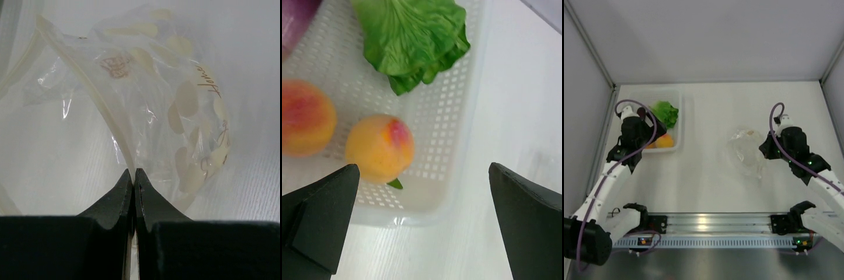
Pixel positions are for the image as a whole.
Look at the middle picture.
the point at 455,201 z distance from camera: 10 inches
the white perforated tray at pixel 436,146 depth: 11 inches
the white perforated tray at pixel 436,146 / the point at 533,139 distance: 11 inches
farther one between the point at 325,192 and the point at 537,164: the point at 537,164
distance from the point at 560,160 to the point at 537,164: 3 inches
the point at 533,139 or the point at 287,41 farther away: the point at 533,139
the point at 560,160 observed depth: 20 inches
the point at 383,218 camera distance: 8 inches
